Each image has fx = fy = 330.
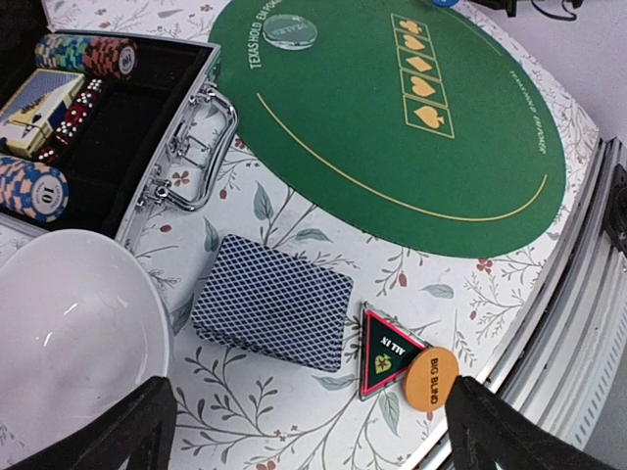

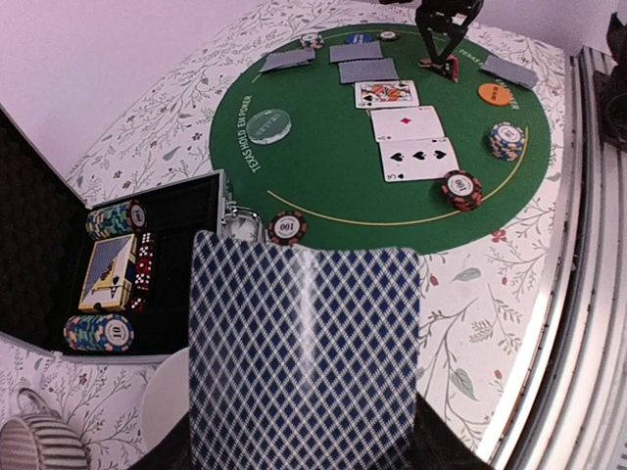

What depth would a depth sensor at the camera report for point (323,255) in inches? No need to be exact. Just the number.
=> 3
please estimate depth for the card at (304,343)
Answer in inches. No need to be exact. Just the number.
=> 3
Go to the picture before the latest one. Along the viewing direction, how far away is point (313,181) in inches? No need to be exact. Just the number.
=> 10
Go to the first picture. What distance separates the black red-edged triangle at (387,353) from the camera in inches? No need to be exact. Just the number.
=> 8
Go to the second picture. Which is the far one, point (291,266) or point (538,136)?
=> point (538,136)
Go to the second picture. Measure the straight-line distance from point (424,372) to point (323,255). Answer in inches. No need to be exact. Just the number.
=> 9
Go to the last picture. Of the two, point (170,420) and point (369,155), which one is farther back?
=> point (369,155)
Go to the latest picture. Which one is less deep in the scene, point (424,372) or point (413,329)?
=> point (413,329)
